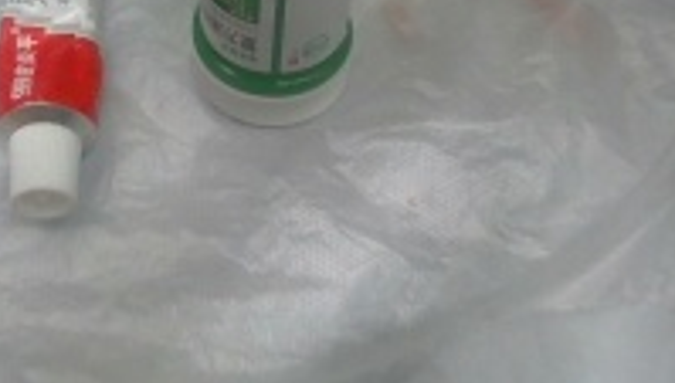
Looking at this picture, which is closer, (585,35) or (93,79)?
(93,79)

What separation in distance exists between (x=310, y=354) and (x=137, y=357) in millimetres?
35

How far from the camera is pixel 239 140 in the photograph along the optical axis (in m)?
0.176

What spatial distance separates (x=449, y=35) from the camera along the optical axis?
20.1cm

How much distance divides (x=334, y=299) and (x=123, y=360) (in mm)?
46

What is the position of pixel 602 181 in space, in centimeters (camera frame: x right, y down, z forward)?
(6.6, -0.3, 18.7)

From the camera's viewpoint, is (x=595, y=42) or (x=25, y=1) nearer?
(x=25, y=1)

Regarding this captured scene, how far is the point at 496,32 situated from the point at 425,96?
0.032m

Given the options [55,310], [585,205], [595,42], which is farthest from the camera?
[595,42]

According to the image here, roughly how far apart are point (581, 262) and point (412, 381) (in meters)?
0.051

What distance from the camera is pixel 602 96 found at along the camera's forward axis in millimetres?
199

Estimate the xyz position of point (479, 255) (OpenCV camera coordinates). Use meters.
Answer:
(0.033, 0.015, 0.173)

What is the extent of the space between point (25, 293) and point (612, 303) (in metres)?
0.129

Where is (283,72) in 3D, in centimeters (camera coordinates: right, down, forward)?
(-1.2, -2.7, 16.6)

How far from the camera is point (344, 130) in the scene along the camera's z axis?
7.17 inches

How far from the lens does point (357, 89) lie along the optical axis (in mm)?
188

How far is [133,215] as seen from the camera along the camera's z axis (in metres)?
0.164

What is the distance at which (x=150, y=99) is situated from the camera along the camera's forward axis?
17.7 centimetres

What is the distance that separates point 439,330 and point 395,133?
50 mm

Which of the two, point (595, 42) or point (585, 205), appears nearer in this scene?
point (585, 205)

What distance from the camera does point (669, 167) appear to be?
191mm

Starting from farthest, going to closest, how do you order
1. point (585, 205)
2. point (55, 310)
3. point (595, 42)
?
point (595, 42), point (585, 205), point (55, 310)

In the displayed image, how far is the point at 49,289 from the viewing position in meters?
0.154
